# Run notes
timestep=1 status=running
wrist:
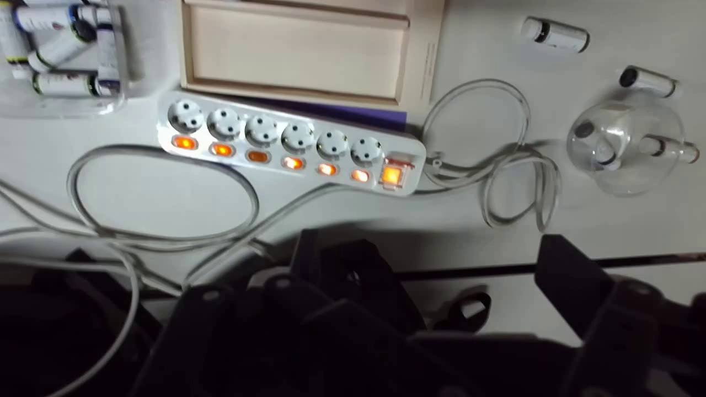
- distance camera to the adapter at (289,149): 49 cm.
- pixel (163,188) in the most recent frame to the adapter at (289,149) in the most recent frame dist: 18 cm.
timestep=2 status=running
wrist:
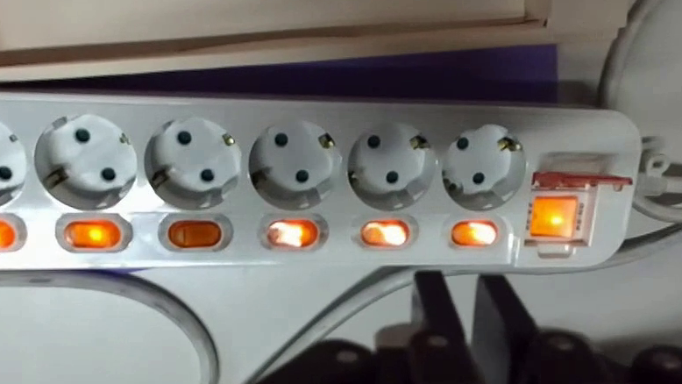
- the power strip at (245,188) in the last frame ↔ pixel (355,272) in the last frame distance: 9 cm.
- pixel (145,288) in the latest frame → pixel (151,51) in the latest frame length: 11 cm.
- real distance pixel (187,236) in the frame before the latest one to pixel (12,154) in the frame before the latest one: 22 cm.
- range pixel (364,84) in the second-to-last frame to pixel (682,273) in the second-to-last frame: 62 cm.
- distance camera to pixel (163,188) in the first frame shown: 52 cm.
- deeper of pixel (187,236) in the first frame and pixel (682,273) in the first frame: Pixel (682,273) in the first frame.
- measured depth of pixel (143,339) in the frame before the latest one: 57 cm.
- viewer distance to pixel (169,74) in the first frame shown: 47 cm.
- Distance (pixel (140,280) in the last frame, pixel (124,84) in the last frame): 10 cm.
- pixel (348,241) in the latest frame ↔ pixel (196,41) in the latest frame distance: 11 cm.
